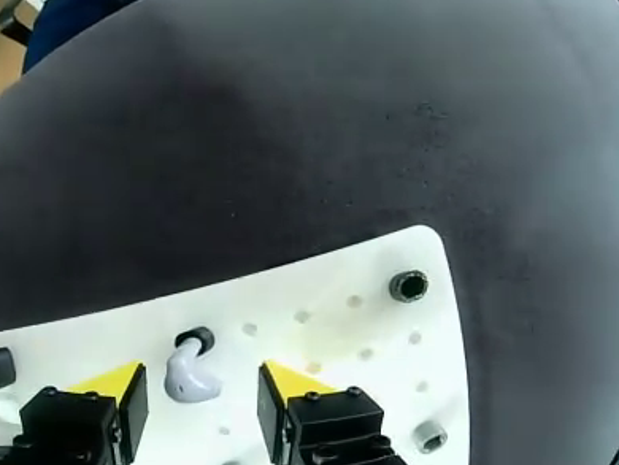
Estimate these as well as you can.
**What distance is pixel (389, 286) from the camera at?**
~12.4 cm

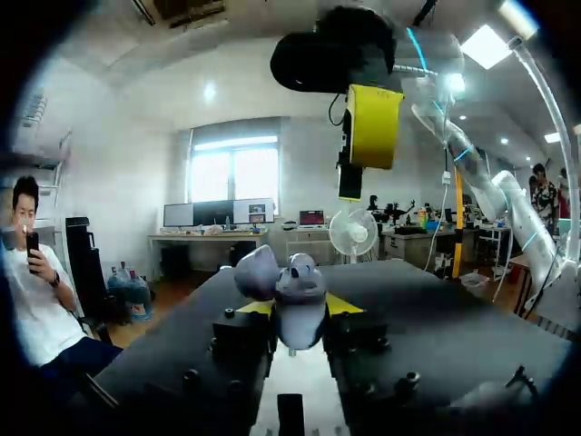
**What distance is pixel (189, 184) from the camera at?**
~293.7 cm

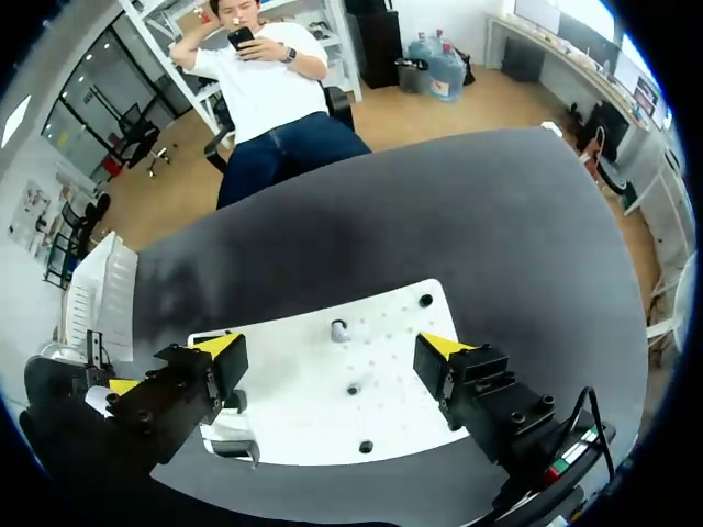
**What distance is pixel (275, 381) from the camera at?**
~20.0 cm

